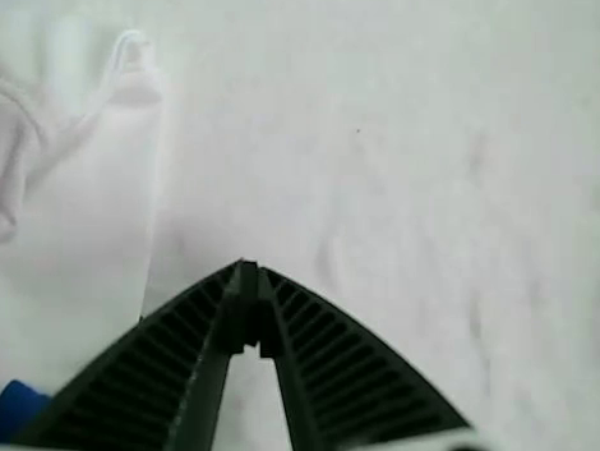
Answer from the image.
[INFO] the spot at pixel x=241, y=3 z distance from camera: 17.0 centimeters.
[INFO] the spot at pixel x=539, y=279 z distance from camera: 15.1 centimeters.
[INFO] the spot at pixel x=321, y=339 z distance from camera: 10.1 centimeters.
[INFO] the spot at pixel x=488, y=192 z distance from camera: 15.6 centimeters.
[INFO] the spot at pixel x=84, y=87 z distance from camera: 14.8 centimeters.
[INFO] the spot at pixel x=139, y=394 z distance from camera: 8.8 centimeters.
